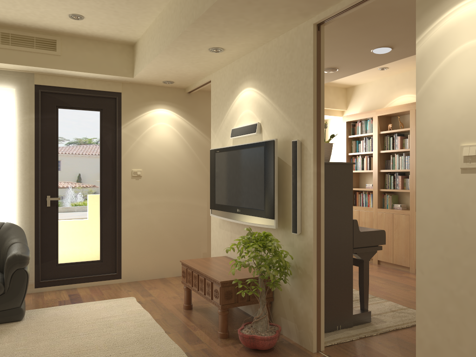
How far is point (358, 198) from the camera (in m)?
7.159
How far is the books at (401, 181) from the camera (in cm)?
632.6
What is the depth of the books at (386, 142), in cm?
653.4
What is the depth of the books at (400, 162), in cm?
631.4
